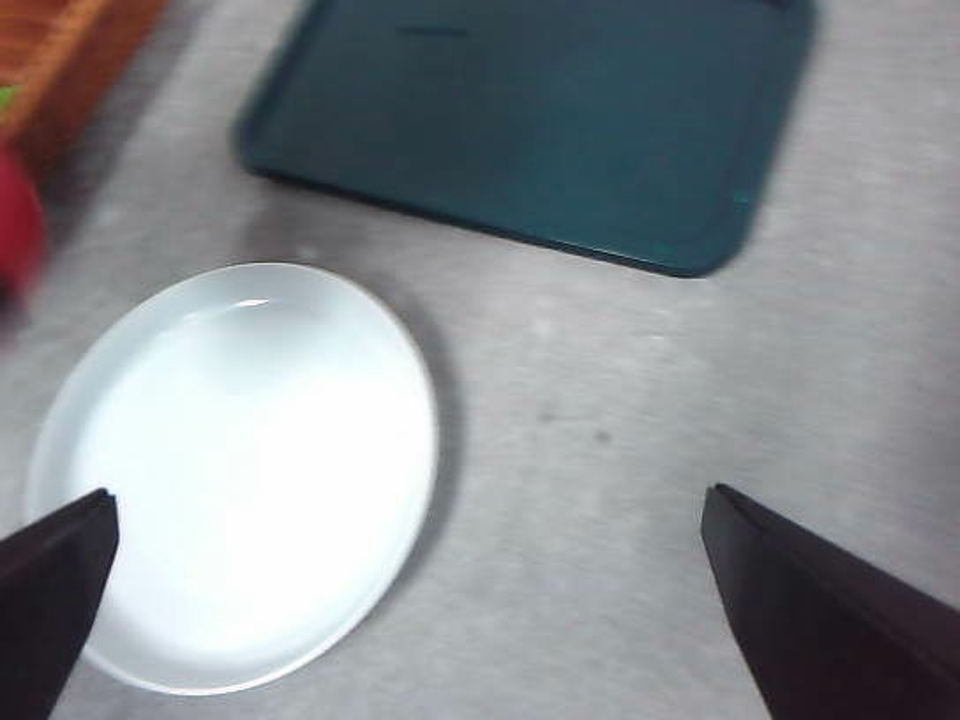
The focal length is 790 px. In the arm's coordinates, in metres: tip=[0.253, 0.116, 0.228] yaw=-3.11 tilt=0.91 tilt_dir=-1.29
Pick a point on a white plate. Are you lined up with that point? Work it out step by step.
White plate: pixel (251, 413)
Where the gripper would land if it went straight down: (576, 659)
Offset right in the image ≈ -0.134 m
Offset up in the image ≈ 0.104 m
Image right, in the arm's axes = (cos(yaw), sin(yaw)) = (cos(-3.11), sin(-3.11)) = (-1.000, -0.032)
Image up, in the arm's axes = (-sin(yaw), cos(yaw)) = (0.032, -1.000)
Move = offset right * image right + offset up * image up = -0.134 * (-1.000, -0.032) + 0.104 * (0.032, -1.000) = (0.137, -0.100) m
Target = tip + move = (0.253, 0.116) + (0.137, -0.100) = (0.390, 0.016) m
Distance to move = sqrt(0.137^2 + (-0.100)^2) = 0.170 m
Lined up (within 0.02 m)? 0.170 >= 0.02, so no
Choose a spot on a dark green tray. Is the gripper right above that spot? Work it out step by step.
Dark green tray: pixel (577, 105)
Where the gripper would land if it went straight down: (576, 659)
Offset right in the image ≈ 0.026 m
Offset up in the image ≈ 0.247 m
Image right, in the arm's axes = (cos(yaw), sin(yaw)) = (cos(-3.11), sin(-3.11)) = (-1.000, -0.032)
Image up, in the arm's axes = (-sin(yaw), cos(yaw)) = (0.032, -1.000)
Move = offset right * image right + offset up * image up = 0.026 * (-1.000, -0.032) + 0.247 * (0.032, -1.000) = (-0.018, -0.248) m
Target = tip + move = (0.253, 0.116) + (-0.018, -0.248) = (0.235, -0.132) m
Distance to move = sqrt((-0.018)^2 + (-0.248)^2) = 0.249 m
Lined up (within 0.02 m)? 0.249 >= 0.02, so no
